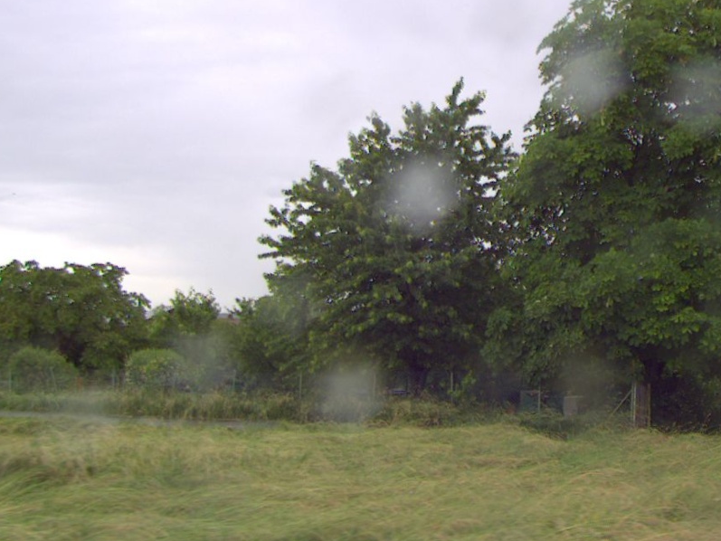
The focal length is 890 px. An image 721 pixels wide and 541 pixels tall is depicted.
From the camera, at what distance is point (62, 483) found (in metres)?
8.12

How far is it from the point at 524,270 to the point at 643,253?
11.1 feet

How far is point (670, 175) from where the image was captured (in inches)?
768

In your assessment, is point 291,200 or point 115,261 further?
point 115,261

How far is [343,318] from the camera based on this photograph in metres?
22.6

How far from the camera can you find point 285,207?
2582cm

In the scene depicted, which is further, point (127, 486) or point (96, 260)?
point (96, 260)

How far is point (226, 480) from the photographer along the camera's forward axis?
338 inches

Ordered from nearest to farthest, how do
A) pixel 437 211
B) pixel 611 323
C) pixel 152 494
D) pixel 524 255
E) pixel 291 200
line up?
pixel 152 494
pixel 611 323
pixel 524 255
pixel 437 211
pixel 291 200

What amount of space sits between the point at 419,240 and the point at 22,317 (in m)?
27.4

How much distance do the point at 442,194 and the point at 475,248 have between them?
181cm

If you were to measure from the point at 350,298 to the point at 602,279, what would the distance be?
23.6 feet

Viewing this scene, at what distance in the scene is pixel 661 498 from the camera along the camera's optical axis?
5.32m

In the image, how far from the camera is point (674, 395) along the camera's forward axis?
20792 millimetres

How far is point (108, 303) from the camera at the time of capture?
154 ft

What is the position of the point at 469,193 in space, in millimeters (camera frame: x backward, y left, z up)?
(-24478, -3045, 2025)

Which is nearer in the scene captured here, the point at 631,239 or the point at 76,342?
the point at 631,239

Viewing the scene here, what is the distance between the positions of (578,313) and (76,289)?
3370cm

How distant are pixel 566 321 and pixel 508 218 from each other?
3.93 meters

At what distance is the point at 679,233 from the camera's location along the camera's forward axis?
18.5 m

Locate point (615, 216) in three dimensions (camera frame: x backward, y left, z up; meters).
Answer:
(-19.68, -5.72, 1.17)

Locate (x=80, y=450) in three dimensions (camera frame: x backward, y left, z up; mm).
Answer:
(-9243, 2830, -1770)

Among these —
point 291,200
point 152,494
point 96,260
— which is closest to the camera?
point 152,494
